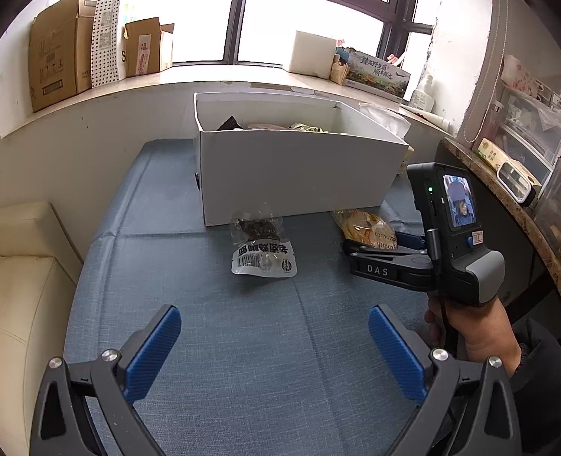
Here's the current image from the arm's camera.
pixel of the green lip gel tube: Green lip gel tube not visible
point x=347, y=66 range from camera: 0.626 m
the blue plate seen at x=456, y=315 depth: No blue plate in this image
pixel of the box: x=295, y=172
